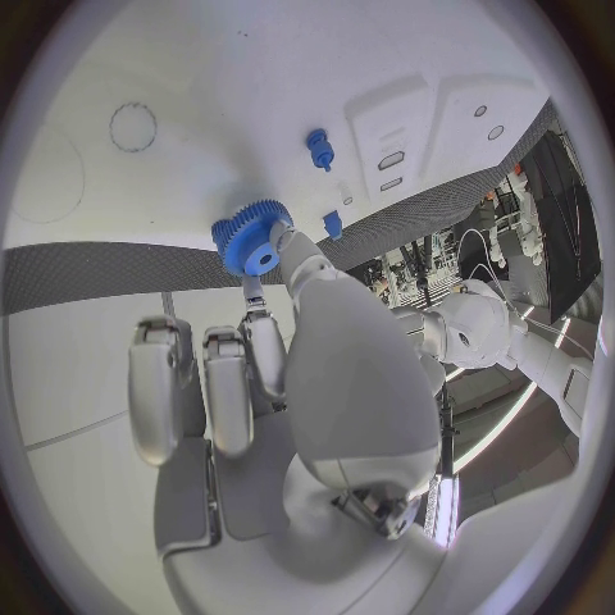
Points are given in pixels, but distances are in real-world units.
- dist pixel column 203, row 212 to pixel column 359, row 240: 302mm
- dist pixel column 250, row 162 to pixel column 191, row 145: 39mm
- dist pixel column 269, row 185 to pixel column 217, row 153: 51mm
